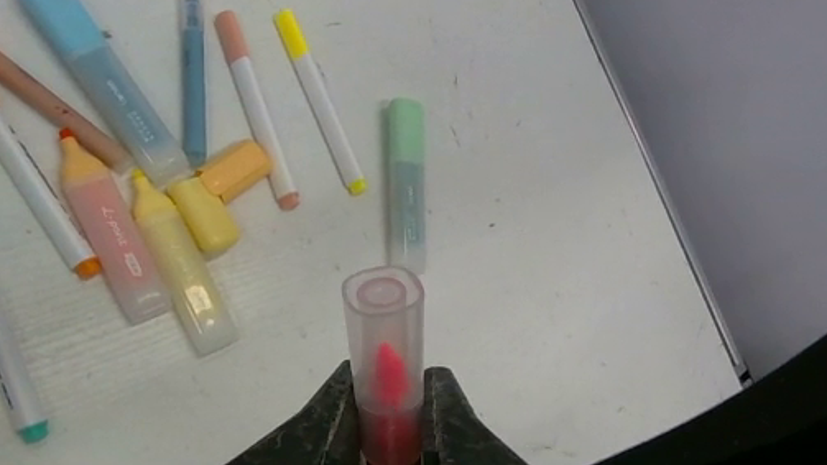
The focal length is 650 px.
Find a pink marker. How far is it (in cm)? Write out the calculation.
Location: (99, 209)
Endpoints: (62, 132), (152, 315)
Apparent span = sqrt((152 - 62)**2 + (315 - 132)**2) = 204 px
Physical span ~ 10.2 cm
Distance from the camera = focal length * physical span / apparent span = 650 * 10.2 / 204 = 32.5 cm
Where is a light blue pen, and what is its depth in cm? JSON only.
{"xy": [194, 86], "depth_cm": 36.2}
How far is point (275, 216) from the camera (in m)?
0.38
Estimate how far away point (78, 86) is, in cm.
33.6
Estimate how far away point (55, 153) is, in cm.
32.3
